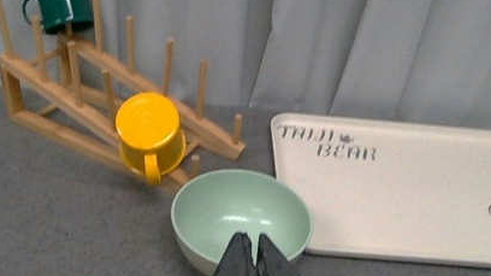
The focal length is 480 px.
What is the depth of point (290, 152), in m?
0.659
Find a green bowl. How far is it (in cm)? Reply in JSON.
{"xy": [225, 203], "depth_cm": 51.8}
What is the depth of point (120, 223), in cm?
52.3
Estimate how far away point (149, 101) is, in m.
0.512
